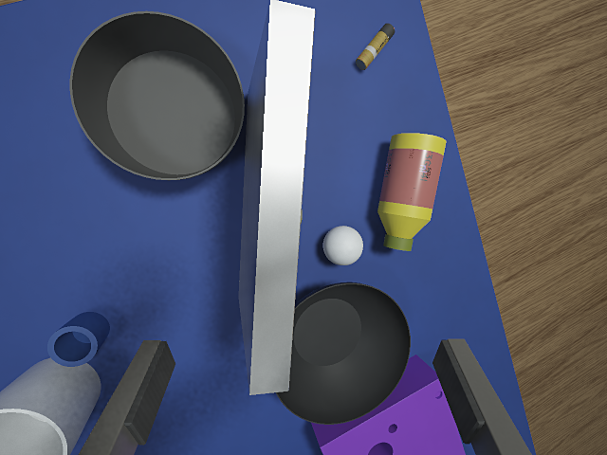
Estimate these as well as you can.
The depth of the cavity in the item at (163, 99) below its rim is 0.053 metres.
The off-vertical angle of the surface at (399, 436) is 90°.
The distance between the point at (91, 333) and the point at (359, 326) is 0.273 metres.
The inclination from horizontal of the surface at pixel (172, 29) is 87°.
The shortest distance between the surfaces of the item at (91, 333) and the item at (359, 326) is 0.153 metres.
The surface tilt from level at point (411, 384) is 90°.
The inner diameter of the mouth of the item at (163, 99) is 0.121 metres.
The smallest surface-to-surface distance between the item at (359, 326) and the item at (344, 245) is 0.019 metres.
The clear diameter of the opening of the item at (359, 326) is 0.150 metres.
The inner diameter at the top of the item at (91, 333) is 0.028 metres.
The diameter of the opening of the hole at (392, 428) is 0.012 metres.
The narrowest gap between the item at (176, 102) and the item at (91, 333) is 0.143 metres.
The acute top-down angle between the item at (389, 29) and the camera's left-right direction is 50°.
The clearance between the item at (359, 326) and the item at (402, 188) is 0.046 metres.
